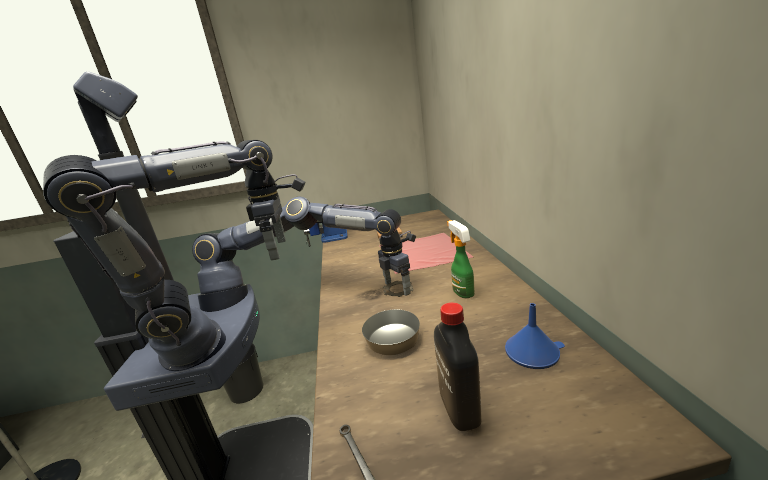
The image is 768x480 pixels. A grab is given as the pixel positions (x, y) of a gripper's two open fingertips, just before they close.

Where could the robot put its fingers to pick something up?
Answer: [[431, 330], [473, 317]]

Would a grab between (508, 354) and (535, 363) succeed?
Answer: No

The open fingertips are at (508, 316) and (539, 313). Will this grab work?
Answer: Yes

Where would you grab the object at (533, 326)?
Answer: [[519, 320], [547, 316]]

